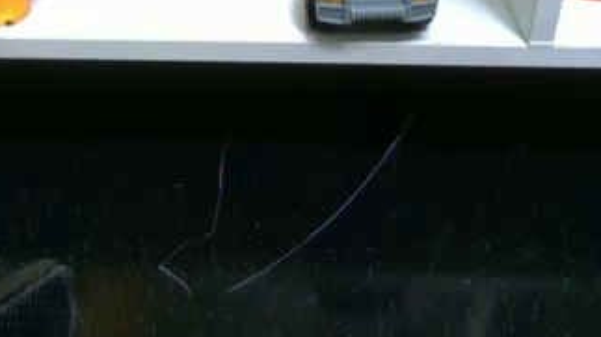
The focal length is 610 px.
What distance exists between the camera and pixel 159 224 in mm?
330

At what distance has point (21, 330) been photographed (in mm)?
89

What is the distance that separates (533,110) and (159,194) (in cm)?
25.5

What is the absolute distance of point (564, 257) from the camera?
30.4 centimetres

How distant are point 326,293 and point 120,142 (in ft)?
0.583

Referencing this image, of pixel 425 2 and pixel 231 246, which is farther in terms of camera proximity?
pixel 231 246

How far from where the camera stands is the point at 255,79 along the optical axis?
0.447m

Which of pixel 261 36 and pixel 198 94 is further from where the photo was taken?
pixel 198 94

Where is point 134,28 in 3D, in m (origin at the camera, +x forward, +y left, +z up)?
(0.304, 0.084, 0.071)

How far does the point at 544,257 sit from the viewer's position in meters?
0.304

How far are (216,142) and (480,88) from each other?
195 millimetres

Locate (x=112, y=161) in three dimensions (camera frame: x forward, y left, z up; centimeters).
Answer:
(37.5, 11.5, 0.5)

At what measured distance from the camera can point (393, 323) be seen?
0.276 m

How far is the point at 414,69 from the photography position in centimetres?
45.4

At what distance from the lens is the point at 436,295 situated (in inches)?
11.33

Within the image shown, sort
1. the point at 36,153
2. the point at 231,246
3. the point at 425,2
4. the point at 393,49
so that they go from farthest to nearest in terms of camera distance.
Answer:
the point at 36,153, the point at 231,246, the point at 393,49, the point at 425,2

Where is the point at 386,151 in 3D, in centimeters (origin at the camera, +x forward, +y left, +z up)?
(37.6, -5.4, 1.1)

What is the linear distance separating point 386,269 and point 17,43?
0.215 m

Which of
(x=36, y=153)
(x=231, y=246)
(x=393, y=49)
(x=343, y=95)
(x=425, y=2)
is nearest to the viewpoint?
(x=425, y=2)

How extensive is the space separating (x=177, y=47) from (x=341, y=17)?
8.6cm

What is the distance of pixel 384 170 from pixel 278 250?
0.089 meters

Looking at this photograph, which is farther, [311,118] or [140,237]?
[311,118]

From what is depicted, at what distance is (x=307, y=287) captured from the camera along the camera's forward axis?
293 mm
